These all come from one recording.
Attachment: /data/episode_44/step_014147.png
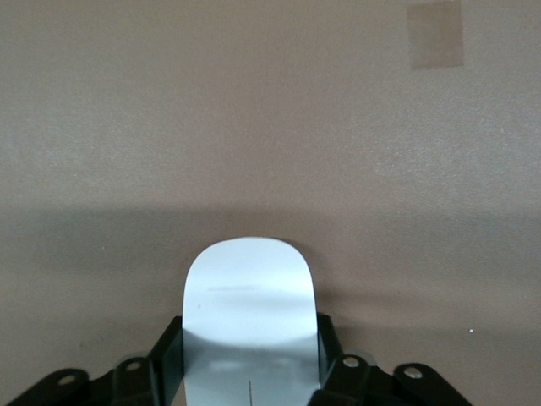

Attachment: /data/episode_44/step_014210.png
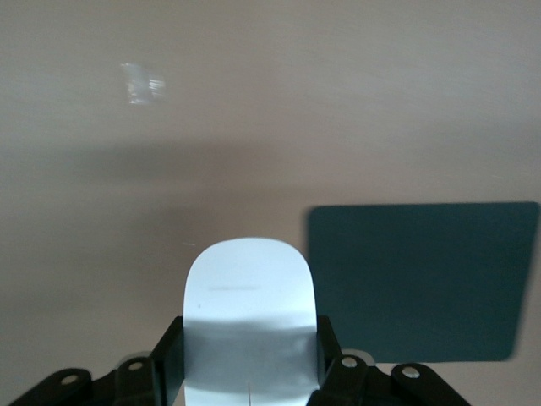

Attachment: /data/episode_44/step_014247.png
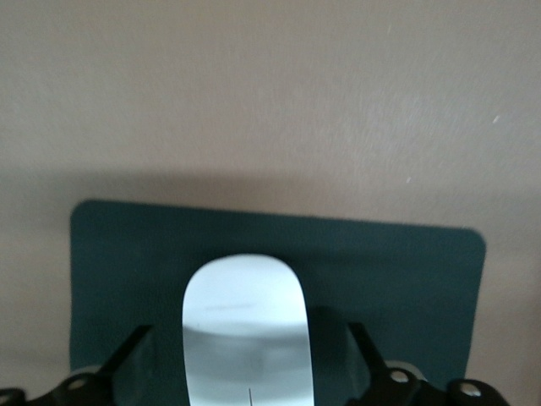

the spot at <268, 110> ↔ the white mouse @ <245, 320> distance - 0.10 metres.
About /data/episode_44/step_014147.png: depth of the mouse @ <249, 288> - 0.14 metres.
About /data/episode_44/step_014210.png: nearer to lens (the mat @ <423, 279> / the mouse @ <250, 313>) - The mouse.
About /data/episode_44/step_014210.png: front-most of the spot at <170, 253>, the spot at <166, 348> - The spot at <166, 348>.
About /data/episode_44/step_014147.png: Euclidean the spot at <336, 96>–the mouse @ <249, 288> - 0.10 metres.
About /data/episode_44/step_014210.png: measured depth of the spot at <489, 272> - 0.30 metres.
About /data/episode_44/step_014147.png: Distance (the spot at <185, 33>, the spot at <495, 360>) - 0.21 metres.
